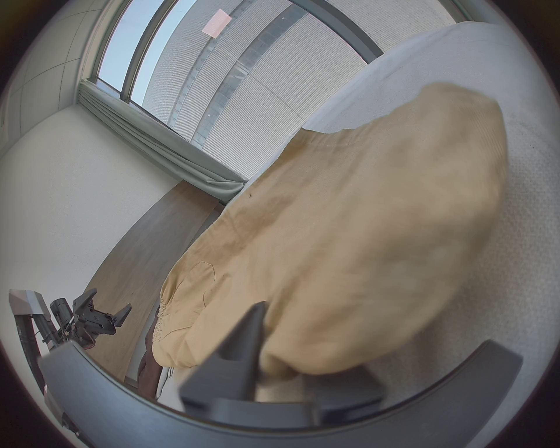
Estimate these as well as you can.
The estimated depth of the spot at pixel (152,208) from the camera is 88 centimetres.
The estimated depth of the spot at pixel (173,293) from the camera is 27 centimetres.
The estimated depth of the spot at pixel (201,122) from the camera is 99 centimetres.
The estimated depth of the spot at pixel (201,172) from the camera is 109 centimetres.
